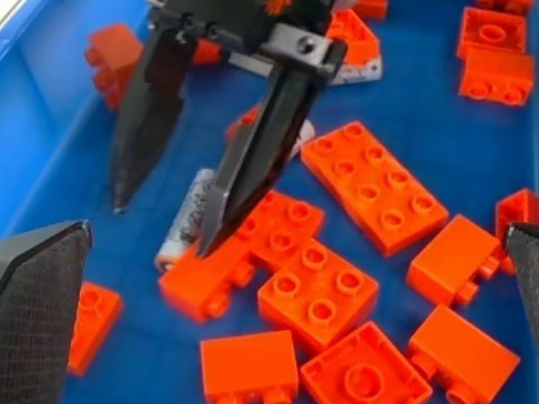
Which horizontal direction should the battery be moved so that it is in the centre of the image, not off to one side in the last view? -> Right
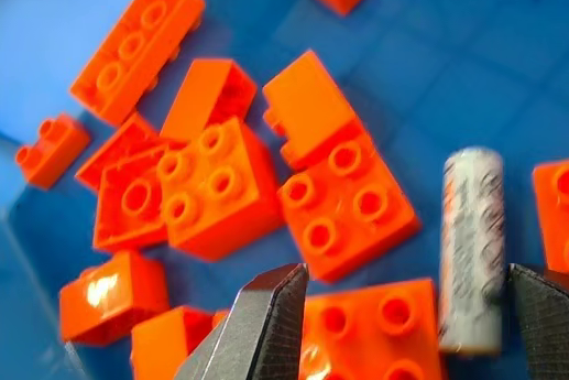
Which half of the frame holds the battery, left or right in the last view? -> Right
